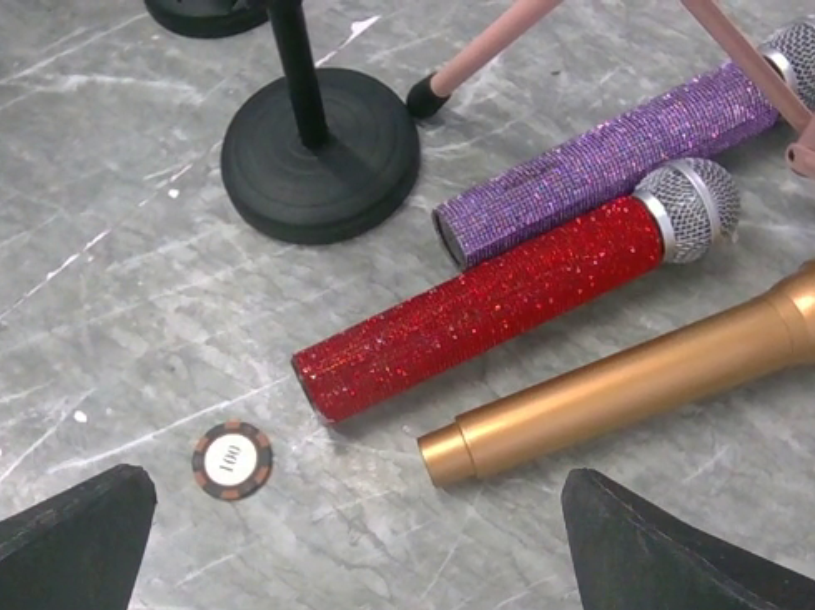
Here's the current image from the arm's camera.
Work out how far the purple microphone near <711, 112> is from the camera's viewpoint. (Unit: inches) No need to be exact. 14
Determine whether the round chip near <232, 461> is wider than 3.7 inches. Yes or no? no
Estimate how far the purple microphone near <711, 112> lies from the round chip near <232, 461> in the physical scene. (Unit: inches) No need to be exact. 12
